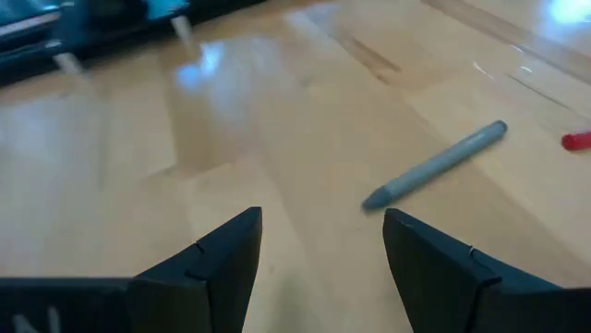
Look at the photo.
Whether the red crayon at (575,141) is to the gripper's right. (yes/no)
yes
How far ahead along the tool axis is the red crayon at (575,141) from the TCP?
Around 4.3 centimetres to go.
